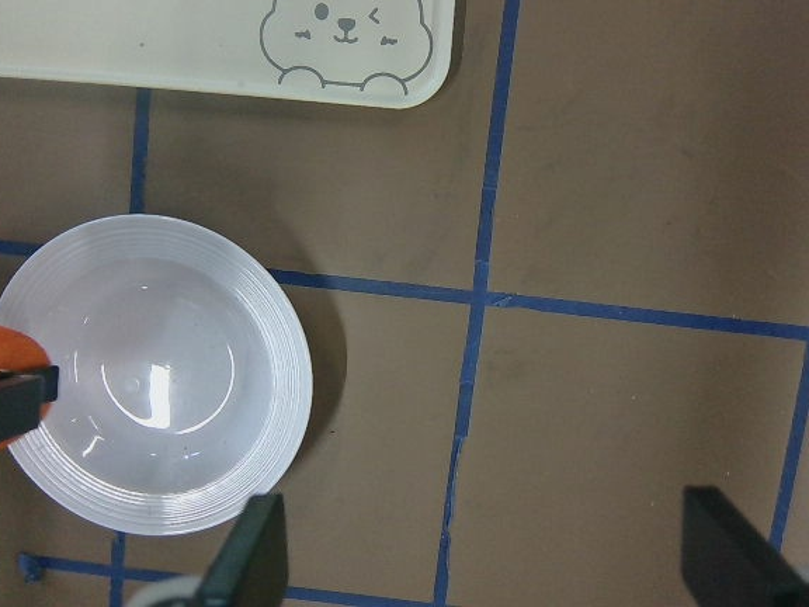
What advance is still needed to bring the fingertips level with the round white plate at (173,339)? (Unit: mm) 303 millimeters forward.
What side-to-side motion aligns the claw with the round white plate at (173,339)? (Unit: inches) Approximately 7.7 inches to the left.
